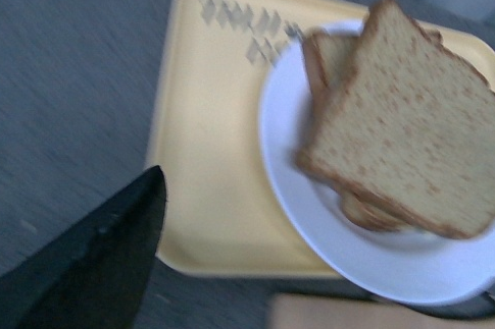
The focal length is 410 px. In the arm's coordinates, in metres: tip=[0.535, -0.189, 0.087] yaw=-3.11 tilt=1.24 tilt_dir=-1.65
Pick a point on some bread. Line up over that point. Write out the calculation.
Bread: pixel (413, 134)
Spot straight below the gripper: (216, 324)
Error right in the picture ≈ 0.091 m
Error up in the picture ≈ 0.094 m
Picture right, in the arm's axes = (cos(yaw), sin(yaw)) = (cos(-3.11), sin(-3.11)) = (-1.000, -0.032)
Picture up, in the arm's axes = (-sin(yaw), cos(yaw)) = (0.032, -1.000)
Move = error right · picture right + error up · picture up = 0.091 · (-1.000, -0.032) + 0.094 · (0.032, -1.000) = (-0.088, -0.097) m
New position = tip + move = (0.535, -0.189) + (-0.088, -0.097) = (0.447, -0.286) m
Length of the move = √((-0.088)² + (-0.097)²) = 0.131 m
Lined up before moving (within 0.02 m)? 0.131 ≥ 0.02, so no
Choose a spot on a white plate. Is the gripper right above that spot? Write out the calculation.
White plate: pixel (423, 268)
Spot straight below the gripper: (216, 324)
Error right in the picture ≈ 0.119 m
Error up in the picture ≈ 0.036 m
Picture right, in the arm's axes = (cos(yaw), sin(yaw)) = (cos(-3.11), sin(-3.11)) = (-1.000, -0.032)
Picture up, in the arm's axes = (-sin(yaw), cos(yaw)) = (0.032, -1.000)
Move = error right · picture right + error up · picture up = 0.119 · (-1.000, -0.032) + 0.036 · (0.032, -1.000) = (-0.118, -0.040) m
New position = tip + move = (0.535, -0.189) + (-0.118, -0.040) = (0.417, -0.229) m
Length of the move = √((-0.118)² + (-0.040)²) = 0.125 m
Lined up (within 0.02 m)? 0.125 ≥ 0.02, so no
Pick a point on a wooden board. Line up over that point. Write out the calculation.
Wooden board: pixel (302, 321)
Spot straight below the gripper: (216, 324)
Error right in the picture ≈ 0.045 m
Error up in the picture ≈ 0.003 m
Picture right, in the arm's axes = (cos(yaw), sin(yaw)) = (cos(-3.11), sin(-3.11)) = (-1.000, -0.032)
Picture up, in the arm's axes = (-sin(yaw), cos(yaw)) = (0.032, -1.000)
Move = error right · picture right + error up · picture up = 0.045 · (-1.000, -0.032) + 0.003 · (0.032, -1.000) = (-0.045, -0.004) m
New position = tip + move = (0.535, -0.189) + (-0.045, -0.004) = (0.490, -0.193) m
Length of the move = √((-0.045)² + (-0.004)²) = 0.045 m
Lined up before moving (within 0.02 m)? 0.045 ≥ 0.02, so no
